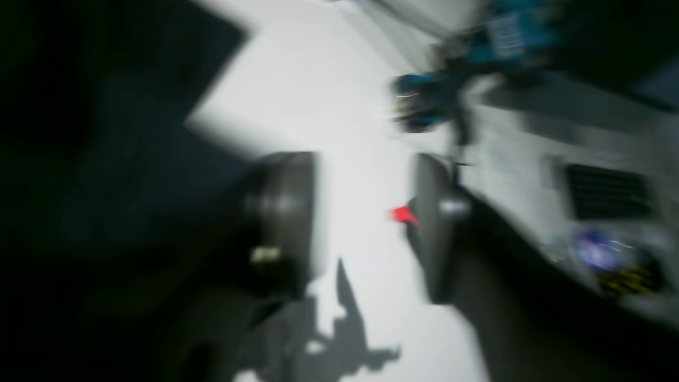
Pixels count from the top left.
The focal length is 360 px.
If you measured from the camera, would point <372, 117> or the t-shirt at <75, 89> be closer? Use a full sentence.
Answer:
In the depth comparison of point <372, 117> and the t-shirt at <75, 89>, the closer one is the t-shirt at <75, 89>.
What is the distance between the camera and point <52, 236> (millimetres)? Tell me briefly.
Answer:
The z-distance from the camera to point <52, 236> is 276 millimetres.
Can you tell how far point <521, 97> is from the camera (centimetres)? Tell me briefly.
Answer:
The range from the camera to point <521, 97> is 66.5 centimetres.
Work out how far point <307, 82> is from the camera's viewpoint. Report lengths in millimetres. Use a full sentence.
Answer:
Seen from the camera, point <307, 82> lies at a depth of 476 millimetres.
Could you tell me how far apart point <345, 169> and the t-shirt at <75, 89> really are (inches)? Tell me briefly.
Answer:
Straight-line distance, point <345, 169> to the t-shirt at <75, 89>: 11.0 inches.
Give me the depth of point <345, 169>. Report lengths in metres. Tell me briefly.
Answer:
From the lens, point <345, 169> is about 0.455 metres away.
